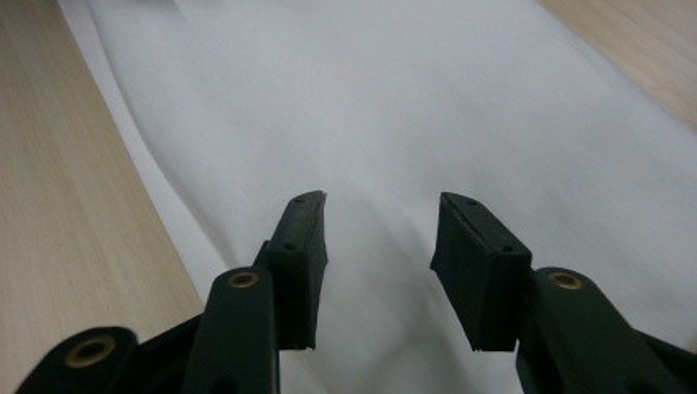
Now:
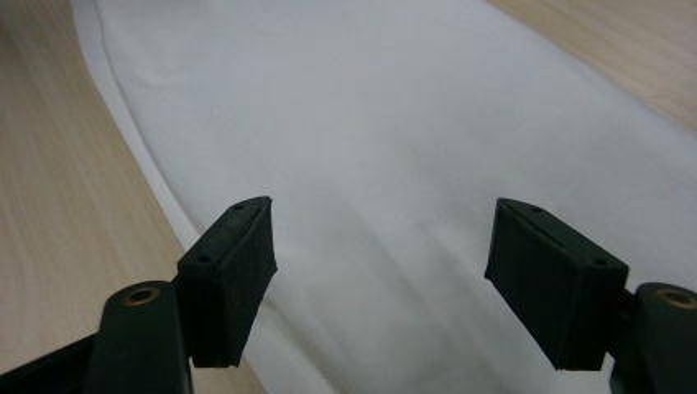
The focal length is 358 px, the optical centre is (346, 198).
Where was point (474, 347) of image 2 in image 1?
[447, 325]
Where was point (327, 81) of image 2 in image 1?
[320, 40]
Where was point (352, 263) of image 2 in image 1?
[330, 232]
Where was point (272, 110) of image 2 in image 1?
[258, 66]
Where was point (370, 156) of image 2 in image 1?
[358, 123]
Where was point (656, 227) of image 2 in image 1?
[641, 219]
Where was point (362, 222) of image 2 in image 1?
[344, 191]
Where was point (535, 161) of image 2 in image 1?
[527, 143]
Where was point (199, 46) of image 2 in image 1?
out of view
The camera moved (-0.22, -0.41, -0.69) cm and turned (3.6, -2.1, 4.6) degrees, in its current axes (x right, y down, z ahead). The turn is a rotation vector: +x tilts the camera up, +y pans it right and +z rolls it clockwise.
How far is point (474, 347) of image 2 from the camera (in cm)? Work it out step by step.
In image 1: (447, 325)
Lens distortion: small
Without the rotation = (447, 325) rotated by (-3.6, 2.1, -4.6) degrees = (475, 343)
Parallax in y = 343 − 347 = -4 px, too small to triangulate
Estimated depth ≈ 12.5 cm
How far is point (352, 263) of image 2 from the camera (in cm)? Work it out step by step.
In image 1: (330, 232)
Lens distortion: small
Without the rotation = (330, 232) rotated by (-3.6, 2.1, -4.6) degrees = (347, 255)
Parallax in y = 255 − 263 = -8 px, too small to triangulate
Estimated depth ≈ 14.1 cm
